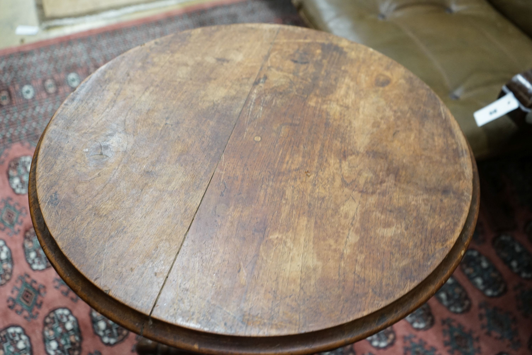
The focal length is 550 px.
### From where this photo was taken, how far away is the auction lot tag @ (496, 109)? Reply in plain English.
Maybe 77.2 cm.

